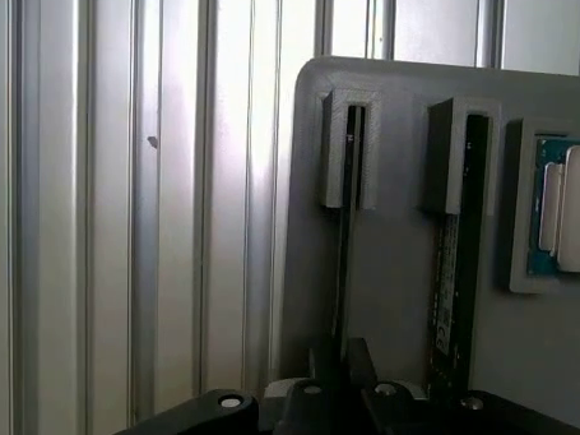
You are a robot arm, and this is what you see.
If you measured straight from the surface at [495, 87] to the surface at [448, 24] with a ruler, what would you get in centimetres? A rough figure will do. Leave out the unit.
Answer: 3
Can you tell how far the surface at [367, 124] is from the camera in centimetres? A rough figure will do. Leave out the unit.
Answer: 14
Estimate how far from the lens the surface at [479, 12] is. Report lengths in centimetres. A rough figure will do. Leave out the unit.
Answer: 18
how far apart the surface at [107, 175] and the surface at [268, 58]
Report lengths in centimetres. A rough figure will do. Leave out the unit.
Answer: 7
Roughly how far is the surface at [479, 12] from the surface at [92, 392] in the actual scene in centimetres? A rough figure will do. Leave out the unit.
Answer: 19
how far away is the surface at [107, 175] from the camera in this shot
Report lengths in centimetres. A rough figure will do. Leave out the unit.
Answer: 17
